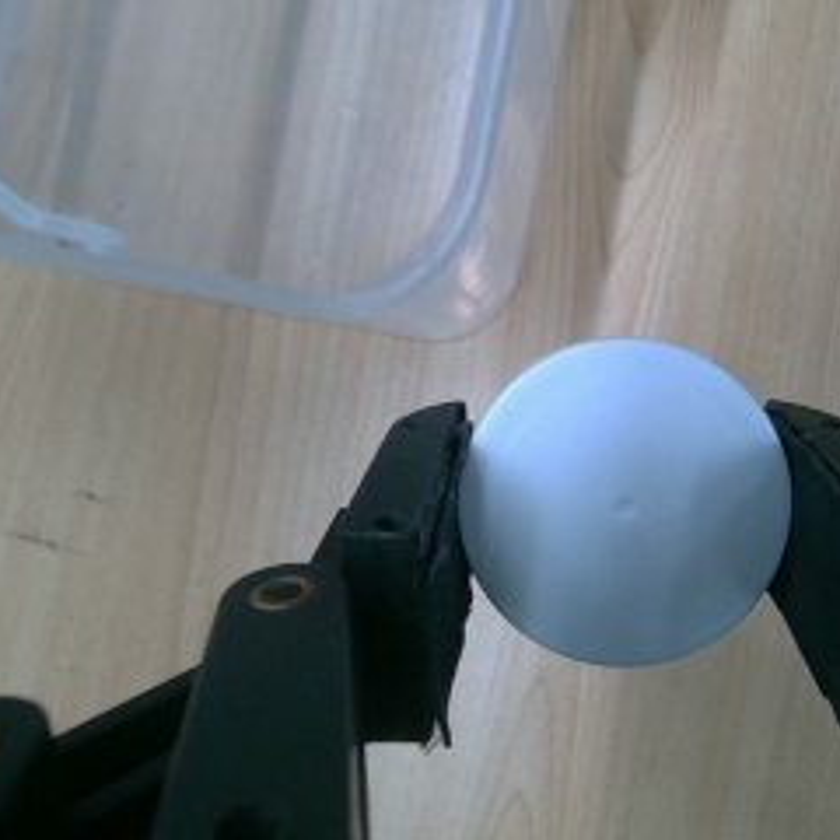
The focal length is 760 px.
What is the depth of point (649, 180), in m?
0.251
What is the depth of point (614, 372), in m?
0.087
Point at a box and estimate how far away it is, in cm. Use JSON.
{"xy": [253, 152], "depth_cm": 26.6}
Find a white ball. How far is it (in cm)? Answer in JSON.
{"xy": [624, 495], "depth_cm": 8.5}
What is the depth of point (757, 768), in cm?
24.3
